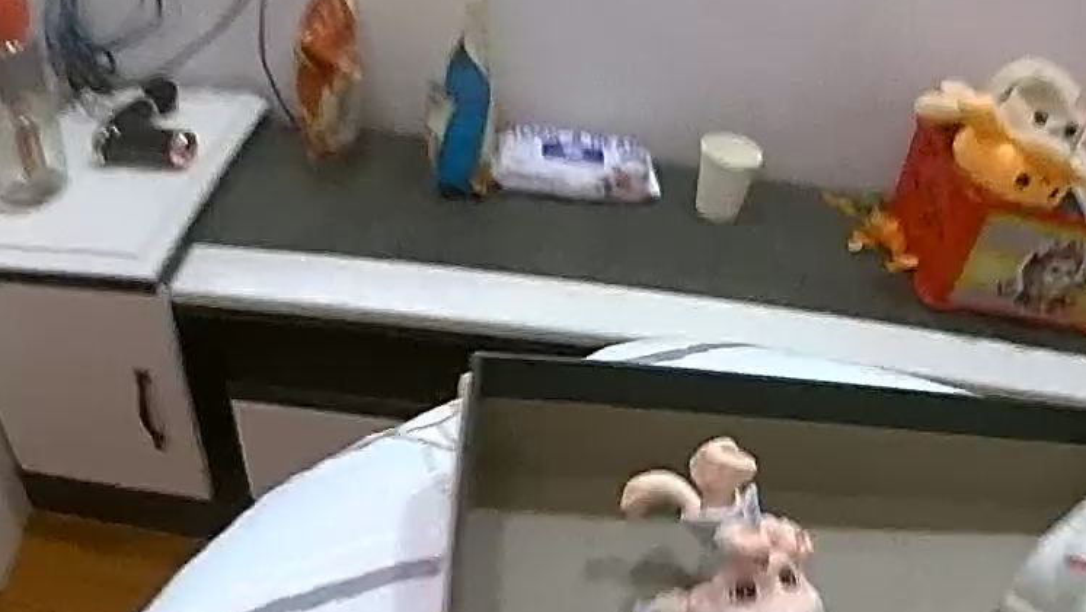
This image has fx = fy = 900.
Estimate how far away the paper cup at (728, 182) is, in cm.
110.0
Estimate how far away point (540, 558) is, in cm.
30.5
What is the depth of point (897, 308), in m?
1.00
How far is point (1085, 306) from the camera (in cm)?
101.5
